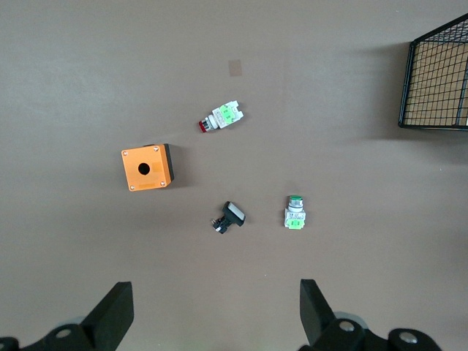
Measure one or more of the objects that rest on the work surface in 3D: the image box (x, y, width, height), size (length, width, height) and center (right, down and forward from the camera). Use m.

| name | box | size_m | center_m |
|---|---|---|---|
| orange box | [121, 144, 53, 48] | [0.080, 0.077, 0.062] | [-0.159, -0.019, 0.547] |

